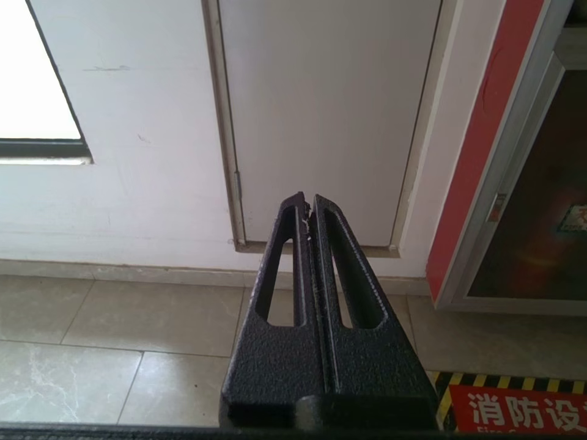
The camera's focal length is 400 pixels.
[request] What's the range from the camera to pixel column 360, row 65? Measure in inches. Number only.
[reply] 39.0
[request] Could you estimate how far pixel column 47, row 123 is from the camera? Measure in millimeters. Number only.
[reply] 1188
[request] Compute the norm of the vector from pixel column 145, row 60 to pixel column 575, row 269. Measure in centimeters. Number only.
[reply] 125.5
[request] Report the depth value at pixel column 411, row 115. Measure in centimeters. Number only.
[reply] 107.2
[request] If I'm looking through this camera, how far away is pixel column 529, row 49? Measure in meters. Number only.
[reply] 0.760
